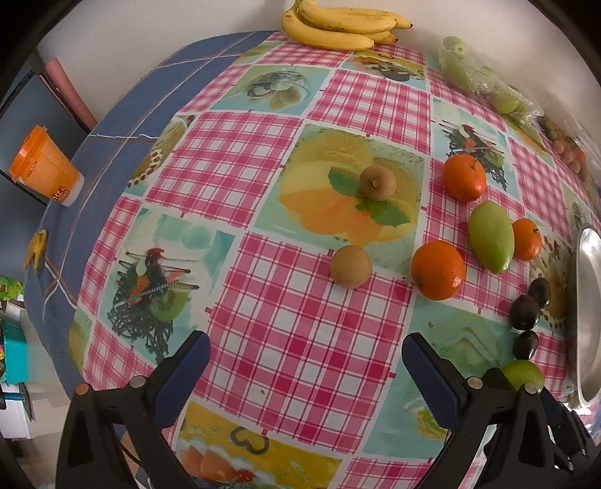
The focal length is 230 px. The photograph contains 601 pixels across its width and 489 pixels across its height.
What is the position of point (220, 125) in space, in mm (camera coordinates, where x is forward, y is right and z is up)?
(193, -85, 141)

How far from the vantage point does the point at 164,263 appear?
155 mm

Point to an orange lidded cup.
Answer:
(45, 167)

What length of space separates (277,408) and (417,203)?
17.4 centimetres

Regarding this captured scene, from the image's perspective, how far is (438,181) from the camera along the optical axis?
0.534 feet

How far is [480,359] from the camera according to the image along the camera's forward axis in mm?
121

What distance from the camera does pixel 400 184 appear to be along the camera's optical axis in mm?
162

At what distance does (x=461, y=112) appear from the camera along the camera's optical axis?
18.7 centimetres

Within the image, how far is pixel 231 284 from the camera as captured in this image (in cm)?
14.8

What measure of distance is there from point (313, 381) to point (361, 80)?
1.006ft

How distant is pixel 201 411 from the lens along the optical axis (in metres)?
0.123

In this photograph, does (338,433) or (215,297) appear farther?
(215,297)

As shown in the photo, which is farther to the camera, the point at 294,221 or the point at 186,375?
the point at 294,221

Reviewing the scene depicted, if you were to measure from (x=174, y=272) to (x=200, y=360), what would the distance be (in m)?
0.087

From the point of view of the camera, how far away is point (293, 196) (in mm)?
164

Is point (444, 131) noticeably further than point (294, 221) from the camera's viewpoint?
Yes

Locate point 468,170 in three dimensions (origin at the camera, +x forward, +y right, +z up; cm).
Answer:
(12.9, 12.3, 7.0)

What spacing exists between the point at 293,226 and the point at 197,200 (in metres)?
0.084
